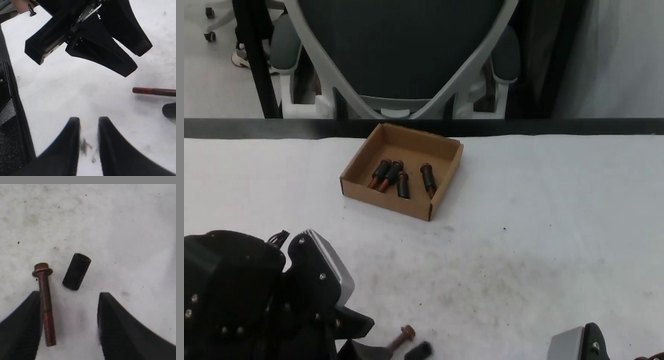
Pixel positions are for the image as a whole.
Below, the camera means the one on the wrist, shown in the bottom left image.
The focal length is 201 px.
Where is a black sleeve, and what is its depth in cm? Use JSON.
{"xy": [77, 271], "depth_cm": 19.5}
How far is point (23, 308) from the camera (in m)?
0.094
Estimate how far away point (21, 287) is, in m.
0.200
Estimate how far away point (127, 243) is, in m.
0.237
